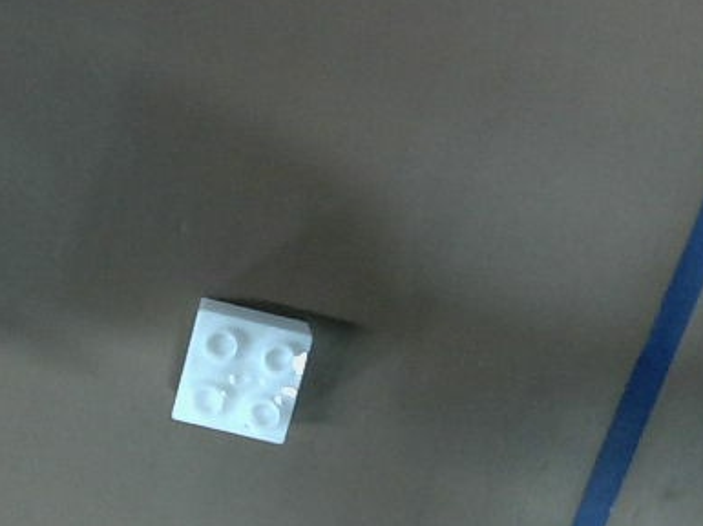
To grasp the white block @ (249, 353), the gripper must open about 1.2 inches.
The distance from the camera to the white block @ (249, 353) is 9.2 inches.
